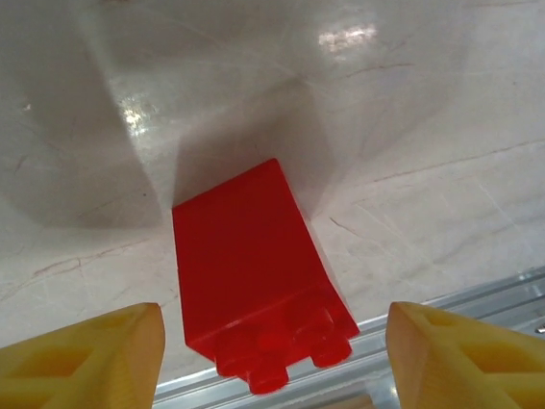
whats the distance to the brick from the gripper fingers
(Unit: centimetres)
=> Approximately 2.2cm
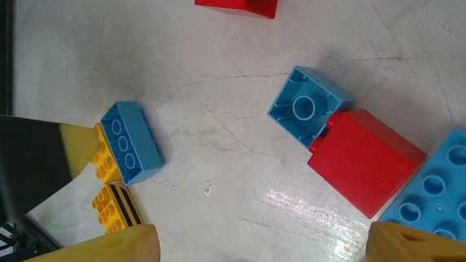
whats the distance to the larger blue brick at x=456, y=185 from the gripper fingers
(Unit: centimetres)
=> Approximately 9.0cm
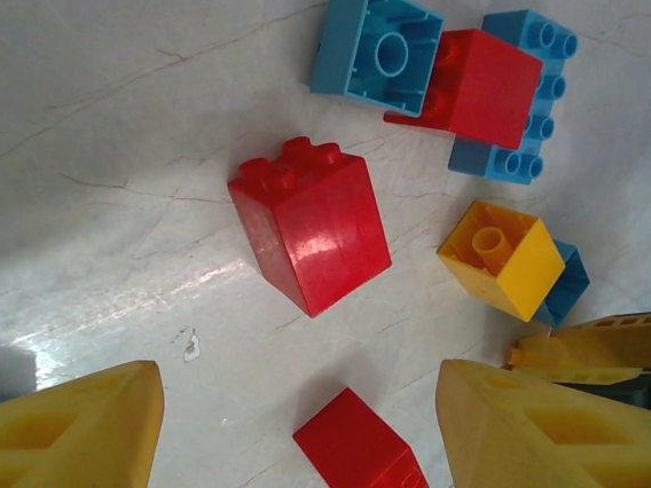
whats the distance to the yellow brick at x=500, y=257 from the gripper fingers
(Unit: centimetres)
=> Approximately 12.2cm
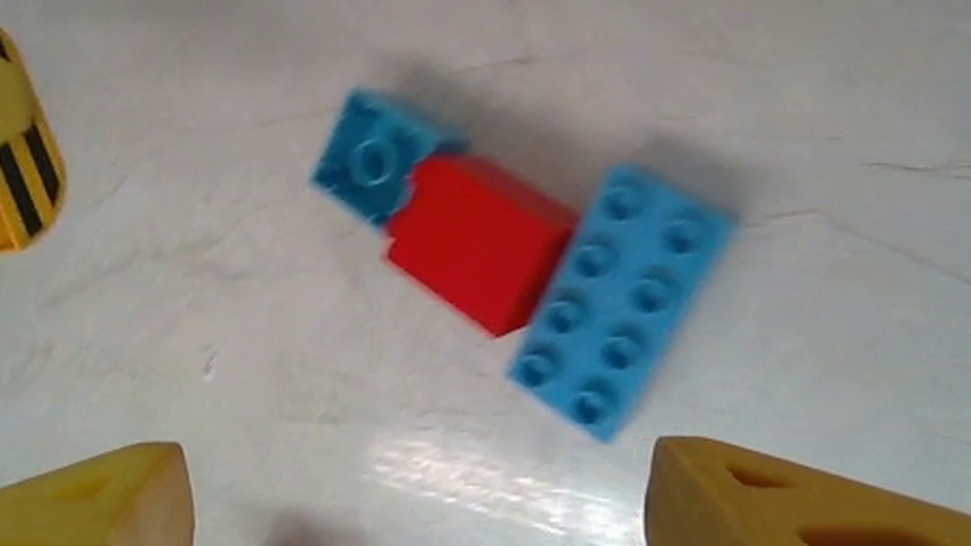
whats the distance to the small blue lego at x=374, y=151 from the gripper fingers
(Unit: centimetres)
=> Approximately 15.4cm
